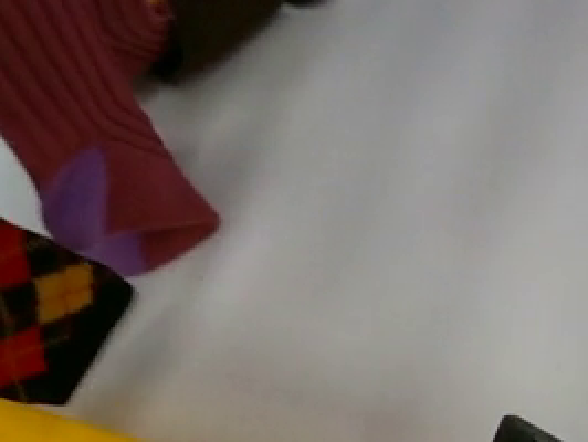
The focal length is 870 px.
Operator: Tell me the distance from the viewpoint to the spot at pixel [396, 74]. In inches, please.
Robot: 19.4
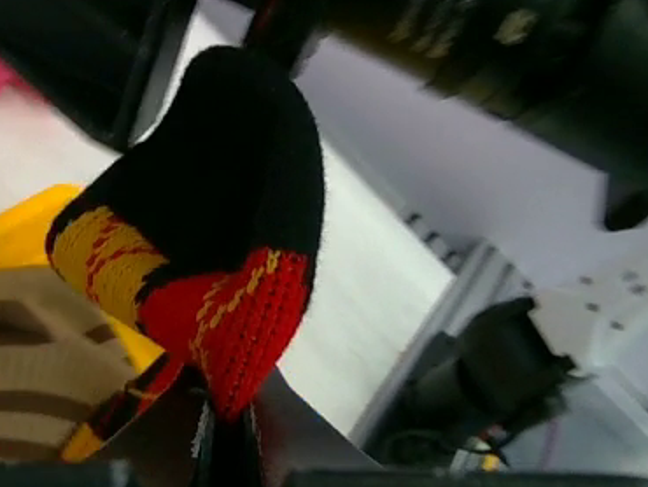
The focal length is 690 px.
Operator: Tell me the distance from the viewpoint to the spot at pixel [575, 345]. In inches, please.
Robot: 18.7
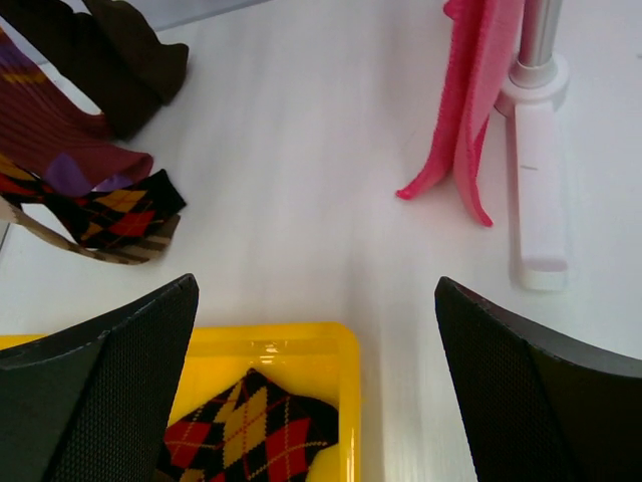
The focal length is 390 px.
Operator: Tell me the distance from the viewpoint to the spot at pixel [0, 297]. In inches, please.
Robot: 18.3
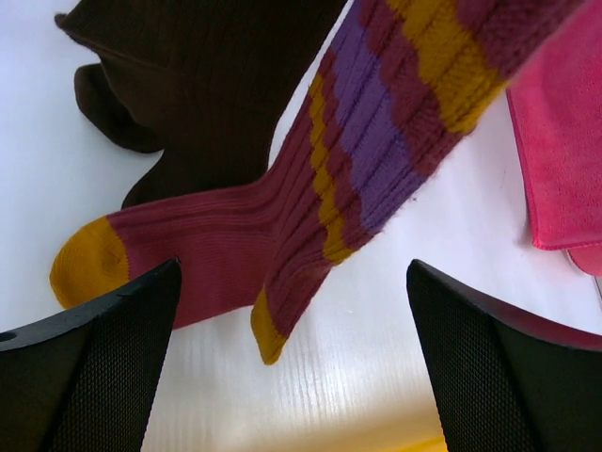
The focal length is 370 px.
Operator: Tell me the distance from the viewpoint to the spot at pixel [7, 270]. In inches, please.
Robot: 7.7
